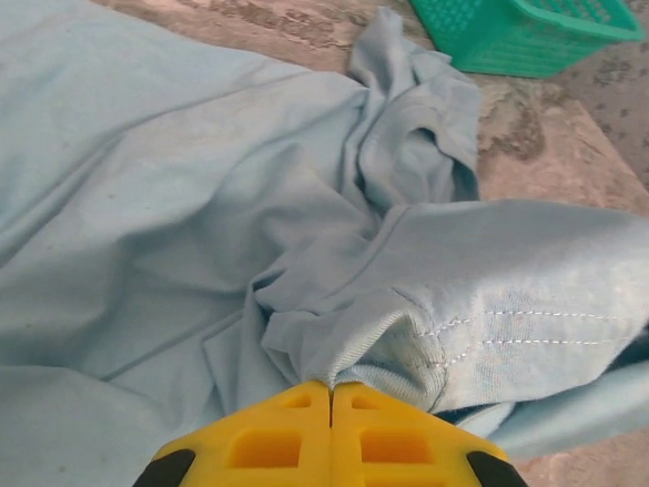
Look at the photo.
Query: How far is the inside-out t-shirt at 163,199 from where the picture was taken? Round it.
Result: Roughly 23 centimetres.
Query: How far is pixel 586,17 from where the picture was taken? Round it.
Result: Roughly 54 centimetres.
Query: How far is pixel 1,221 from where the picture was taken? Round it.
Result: Roughly 21 centimetres.
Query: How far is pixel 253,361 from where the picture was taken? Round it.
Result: Roughly 22 centimetres.
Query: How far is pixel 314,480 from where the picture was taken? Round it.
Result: Roughly 6 centimetres.
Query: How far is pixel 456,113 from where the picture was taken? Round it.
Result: Roughly 37 centimetres.
